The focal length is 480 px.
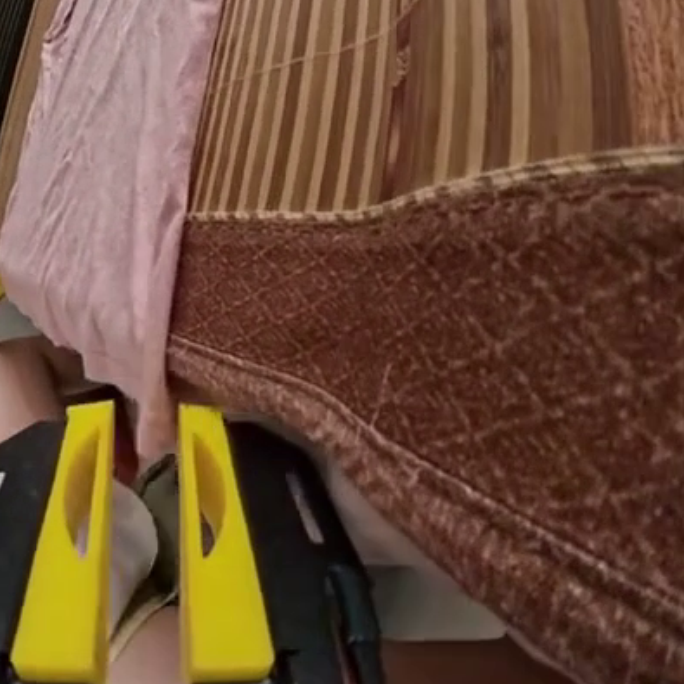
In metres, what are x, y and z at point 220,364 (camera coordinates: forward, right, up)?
(0.198, -0.049, -0.009)

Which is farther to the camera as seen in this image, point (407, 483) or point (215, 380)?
point (215, 380)

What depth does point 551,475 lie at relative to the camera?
80 mm

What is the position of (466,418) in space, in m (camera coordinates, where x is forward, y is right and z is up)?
(0.100, 0.026, -0.015)

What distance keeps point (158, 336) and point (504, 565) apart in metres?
0.183

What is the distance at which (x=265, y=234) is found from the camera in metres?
0.192

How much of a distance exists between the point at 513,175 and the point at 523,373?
39 millimetres

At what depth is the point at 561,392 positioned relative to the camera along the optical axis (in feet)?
0.270

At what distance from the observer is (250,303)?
192 mm

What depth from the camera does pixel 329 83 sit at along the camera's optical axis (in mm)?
183

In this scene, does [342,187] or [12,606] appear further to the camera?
[342,187]

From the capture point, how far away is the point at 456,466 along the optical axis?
0.325 ft

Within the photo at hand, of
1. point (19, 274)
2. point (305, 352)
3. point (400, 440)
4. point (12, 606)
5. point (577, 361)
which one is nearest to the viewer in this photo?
point (12, 606)

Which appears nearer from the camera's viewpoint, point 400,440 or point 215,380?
point 400,440

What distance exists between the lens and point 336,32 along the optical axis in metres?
0.183

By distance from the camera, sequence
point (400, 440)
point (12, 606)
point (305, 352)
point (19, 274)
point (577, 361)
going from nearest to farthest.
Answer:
point (12, 606) → point (577, 361) → point (400, 440) → point (305, 352) → point (19, 274)

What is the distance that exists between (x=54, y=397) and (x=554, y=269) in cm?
88.6

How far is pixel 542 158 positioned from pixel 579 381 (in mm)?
43

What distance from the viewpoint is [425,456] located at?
0.108m

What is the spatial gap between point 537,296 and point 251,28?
0.210m

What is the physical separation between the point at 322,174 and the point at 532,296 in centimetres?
11.4

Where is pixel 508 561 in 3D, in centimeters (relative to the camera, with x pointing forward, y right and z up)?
(8.1, 3.1, -3.6)

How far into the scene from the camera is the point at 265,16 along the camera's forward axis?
0.213 m
